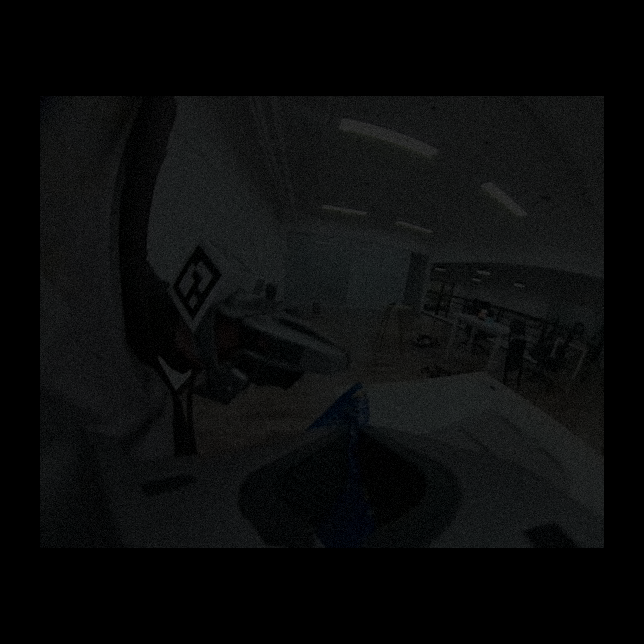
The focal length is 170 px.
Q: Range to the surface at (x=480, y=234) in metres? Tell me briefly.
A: Its depth is about 3.32 m.
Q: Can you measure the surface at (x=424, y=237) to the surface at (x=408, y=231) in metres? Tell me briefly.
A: Around 0.63 m, point to point.
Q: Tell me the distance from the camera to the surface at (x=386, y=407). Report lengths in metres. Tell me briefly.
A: It's about 0.34 m away.
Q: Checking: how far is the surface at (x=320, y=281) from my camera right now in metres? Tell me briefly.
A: Somewhere near 5.64 m.
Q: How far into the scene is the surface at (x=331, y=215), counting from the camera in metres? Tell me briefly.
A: I'd say 5.23 m.
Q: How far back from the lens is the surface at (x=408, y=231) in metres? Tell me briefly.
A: Somewhere near 5.16 m.
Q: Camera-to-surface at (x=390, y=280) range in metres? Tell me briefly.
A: Estimated at 5.55 m.
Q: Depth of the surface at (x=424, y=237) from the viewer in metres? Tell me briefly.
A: The surface at (x=424, y=237) sits about 5.14 m away.
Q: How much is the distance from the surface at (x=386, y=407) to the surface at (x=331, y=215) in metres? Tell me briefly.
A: Around 6.06 m, point to point.
